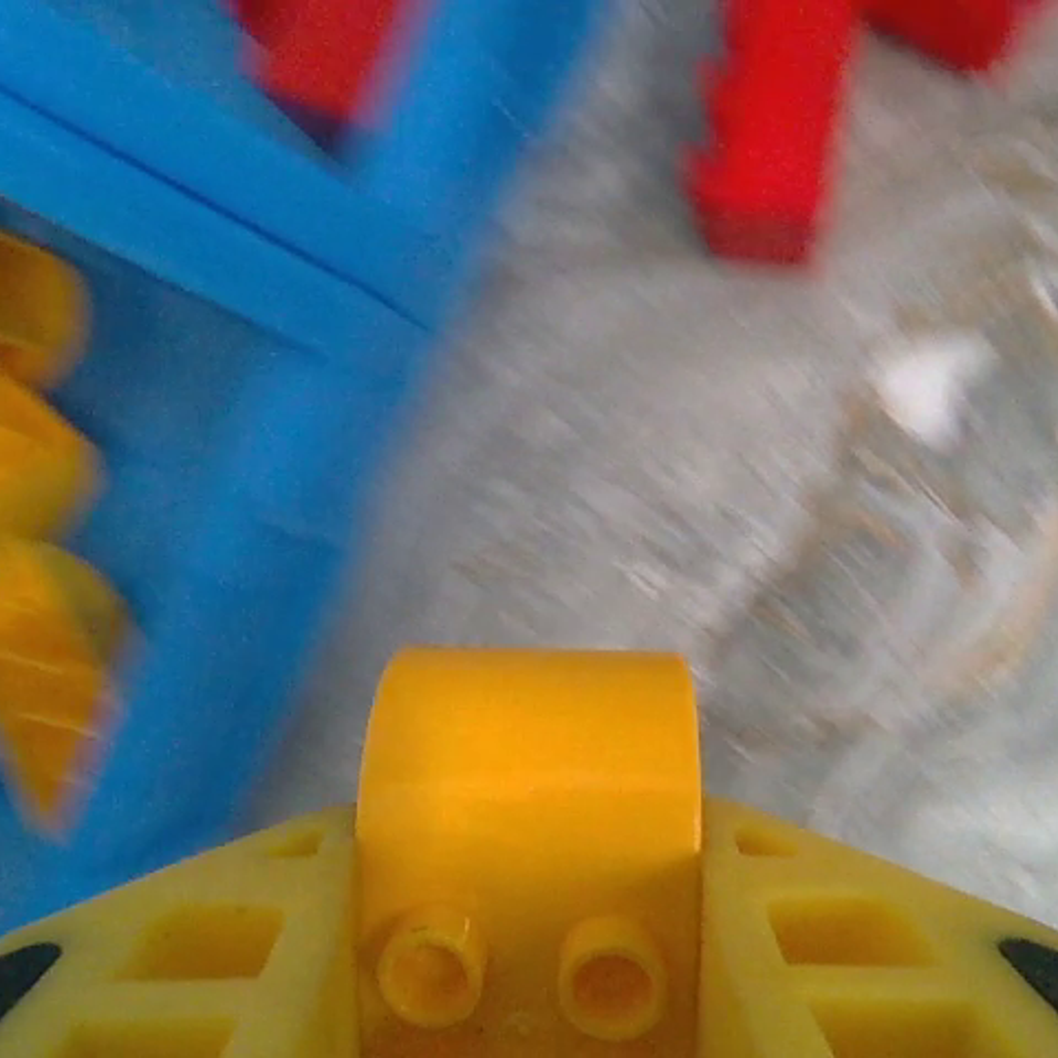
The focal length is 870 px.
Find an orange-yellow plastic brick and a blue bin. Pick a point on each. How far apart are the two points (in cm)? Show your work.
Orange-yellow plastic brick: at (530, 827), depth ≈ 7.5 cm
Blue bin: at (274, 281), depth ≈ 12.7 cm
Offset across the image ≈ 7.2 cm
Depth offset = 12.7 - 7.5 = 5.2 cm
Distance = √(offset across the image² + depth offset²) = √(7.2² + 5.2²) = 8.9 cm
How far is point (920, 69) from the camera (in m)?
0.17
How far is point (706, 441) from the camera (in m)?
0.18
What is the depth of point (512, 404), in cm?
18.9
